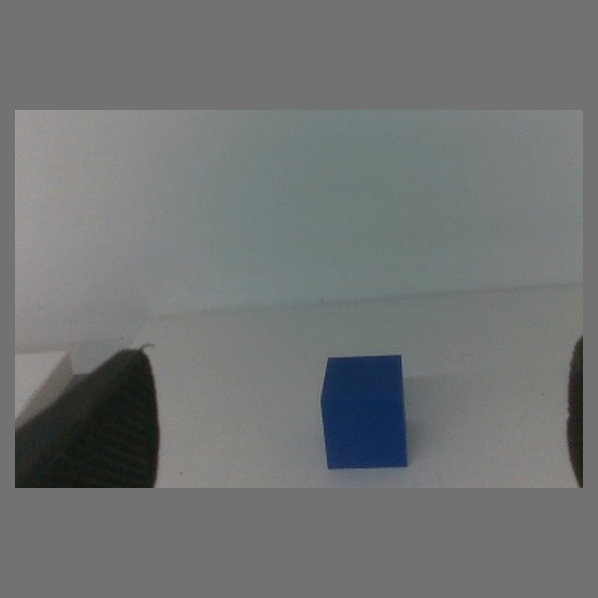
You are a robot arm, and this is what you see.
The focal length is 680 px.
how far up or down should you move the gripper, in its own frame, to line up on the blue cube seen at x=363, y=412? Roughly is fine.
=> Down 19 centimetres.
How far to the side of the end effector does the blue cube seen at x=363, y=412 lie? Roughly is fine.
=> Right 1 centimetre.
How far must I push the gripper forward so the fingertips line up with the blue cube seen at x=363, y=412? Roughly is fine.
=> 24 centimetres.
